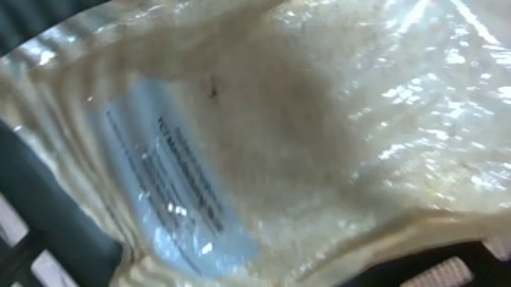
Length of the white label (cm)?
Approx. 7.7 cm

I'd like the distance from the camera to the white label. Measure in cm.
Approx. 17.5 cm

